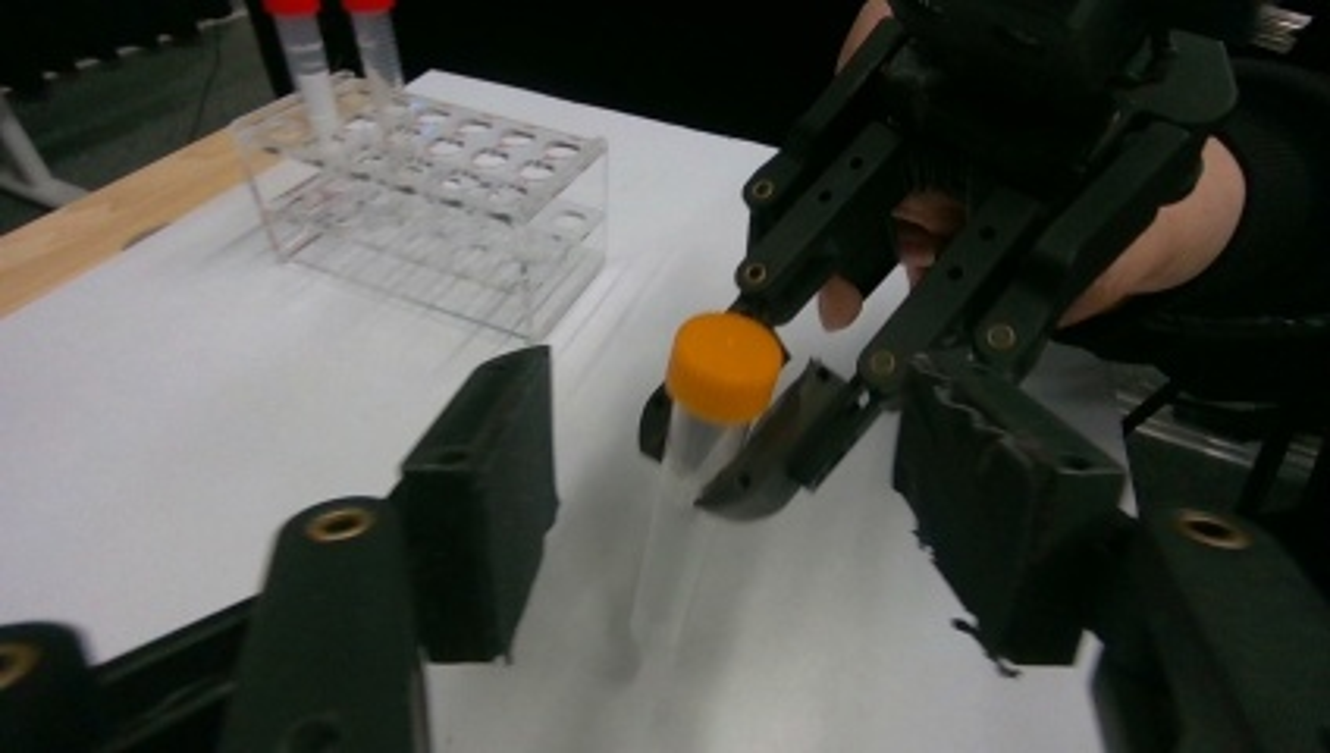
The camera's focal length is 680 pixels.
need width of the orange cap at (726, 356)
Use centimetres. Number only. 2.0
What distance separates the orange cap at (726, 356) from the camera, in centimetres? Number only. 12.7
